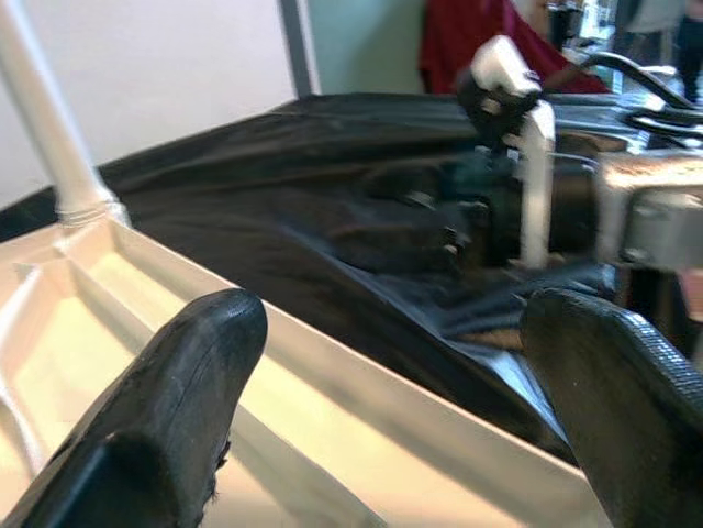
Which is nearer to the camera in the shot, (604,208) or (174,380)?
(174,380)

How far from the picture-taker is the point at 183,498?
6.6cm

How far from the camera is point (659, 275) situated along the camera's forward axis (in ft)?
0.744

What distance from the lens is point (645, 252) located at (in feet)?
0.729

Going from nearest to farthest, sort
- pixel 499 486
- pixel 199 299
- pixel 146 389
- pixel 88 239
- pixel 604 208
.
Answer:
pixel 146 389 < pixel 199 299 < pixel 499 486 < pixel 604 208 < pixel 88 239

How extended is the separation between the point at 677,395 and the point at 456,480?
0.374 ft

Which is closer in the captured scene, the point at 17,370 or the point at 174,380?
the point at 174,380

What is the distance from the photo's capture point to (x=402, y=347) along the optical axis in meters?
0.222

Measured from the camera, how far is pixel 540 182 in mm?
222

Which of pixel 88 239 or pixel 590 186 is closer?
pixel 590 186

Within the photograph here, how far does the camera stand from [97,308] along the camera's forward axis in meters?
0.269

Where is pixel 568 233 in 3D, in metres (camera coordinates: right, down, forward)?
(0.110, -0.015, 0.231)

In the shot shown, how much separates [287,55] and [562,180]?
0.792 meters

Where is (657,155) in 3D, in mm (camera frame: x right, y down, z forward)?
(152, -54, 225)

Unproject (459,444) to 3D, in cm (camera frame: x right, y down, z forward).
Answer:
(3.7, 6.4, 15.9)

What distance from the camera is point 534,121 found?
0.216m

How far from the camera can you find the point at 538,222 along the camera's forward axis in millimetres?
227

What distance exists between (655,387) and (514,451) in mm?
92

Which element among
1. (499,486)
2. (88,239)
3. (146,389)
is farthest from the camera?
(88,239)

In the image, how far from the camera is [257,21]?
0.829 meters

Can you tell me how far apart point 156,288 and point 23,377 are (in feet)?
0.295

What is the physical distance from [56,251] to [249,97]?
59.5 cm

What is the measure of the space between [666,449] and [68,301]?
0.315 metres
